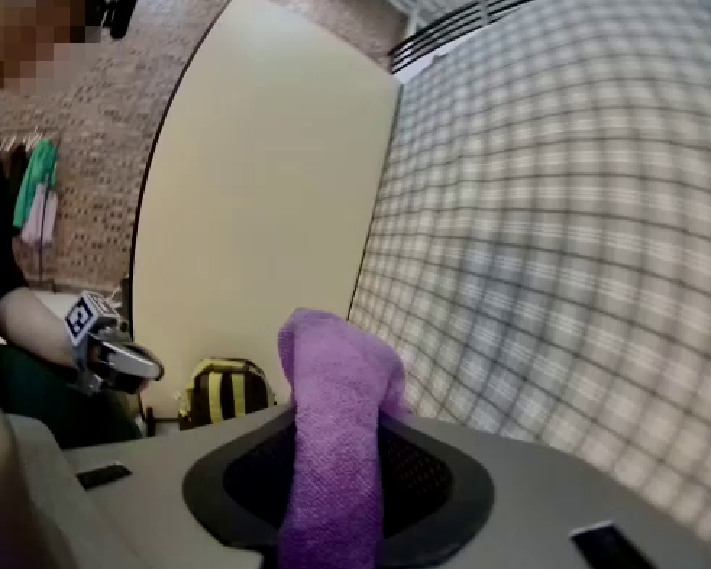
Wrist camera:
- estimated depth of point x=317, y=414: 8.1 centimeters
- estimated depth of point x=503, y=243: 45.3 centimeters
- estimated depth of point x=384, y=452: 7.9 centimeters
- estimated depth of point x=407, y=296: 71.7 centimeters
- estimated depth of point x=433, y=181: 68.1 centimeters
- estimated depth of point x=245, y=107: 59.9 centimeters
